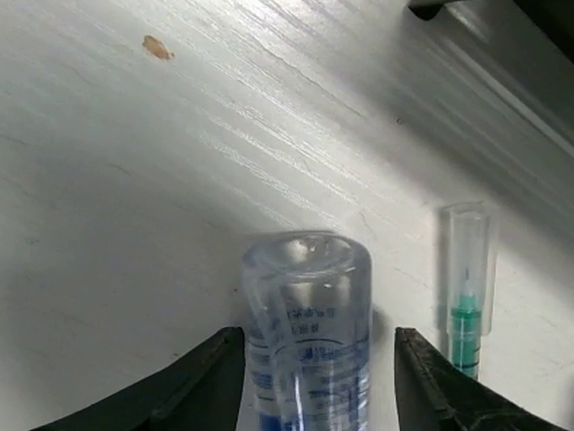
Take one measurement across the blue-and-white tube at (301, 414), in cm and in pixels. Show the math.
Real span ≈ 3.1 cm
Endpoints: (258, 414), (368, 414)
Apparent span = 368 - 258 = 110 px
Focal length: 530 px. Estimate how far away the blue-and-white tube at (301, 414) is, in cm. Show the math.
Depth = focal length * real span / apparent span = 530 * 3.1 / 110 = 14.9 cm
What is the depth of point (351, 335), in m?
0.138
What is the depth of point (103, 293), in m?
0.135
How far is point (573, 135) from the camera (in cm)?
14.8
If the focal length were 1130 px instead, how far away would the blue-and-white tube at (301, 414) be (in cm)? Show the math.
Depth = focal length * real span / apparent span = 1130 * 3.1 / 110 = 31.8 cm
